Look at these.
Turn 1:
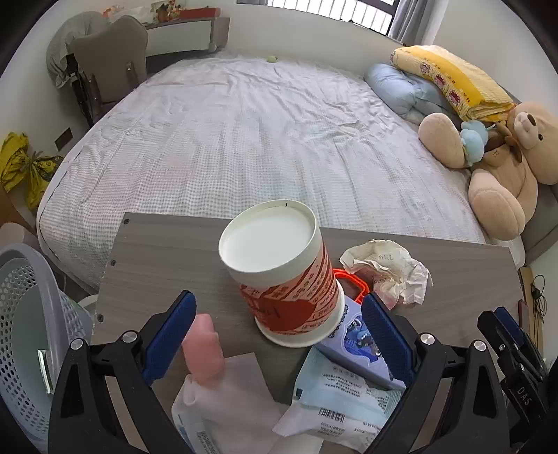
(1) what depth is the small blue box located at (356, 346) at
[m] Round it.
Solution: Approximately 0.14 metres
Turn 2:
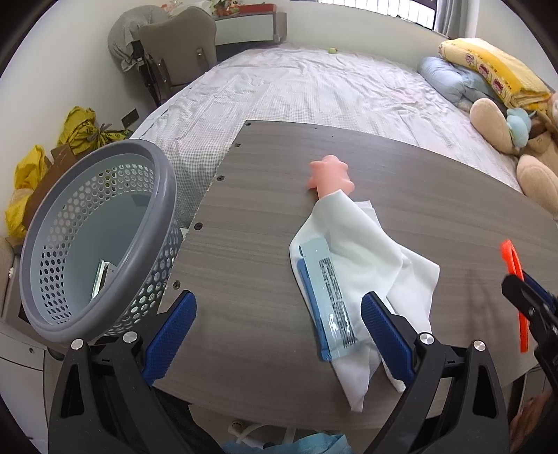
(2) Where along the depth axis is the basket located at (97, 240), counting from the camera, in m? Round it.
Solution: Approximately 0.28 metres
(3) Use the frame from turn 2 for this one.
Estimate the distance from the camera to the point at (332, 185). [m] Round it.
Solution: Approximately 0.16 metres
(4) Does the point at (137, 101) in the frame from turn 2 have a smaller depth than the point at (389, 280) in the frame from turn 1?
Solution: Nope
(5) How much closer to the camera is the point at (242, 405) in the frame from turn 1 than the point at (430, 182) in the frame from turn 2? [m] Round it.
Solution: 0.09 metres
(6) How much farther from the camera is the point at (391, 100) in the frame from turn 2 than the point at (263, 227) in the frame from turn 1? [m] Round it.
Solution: 0.42 metres
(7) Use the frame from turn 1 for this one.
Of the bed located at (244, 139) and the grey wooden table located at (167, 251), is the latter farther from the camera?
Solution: Nope
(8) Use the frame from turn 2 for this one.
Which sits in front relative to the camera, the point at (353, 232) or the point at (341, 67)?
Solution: The point at (353, 232)
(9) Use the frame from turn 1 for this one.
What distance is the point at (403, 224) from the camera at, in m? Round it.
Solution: Approximately 0.39 metres
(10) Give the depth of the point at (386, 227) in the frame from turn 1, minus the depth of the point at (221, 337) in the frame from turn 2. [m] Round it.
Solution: 0.25 metres
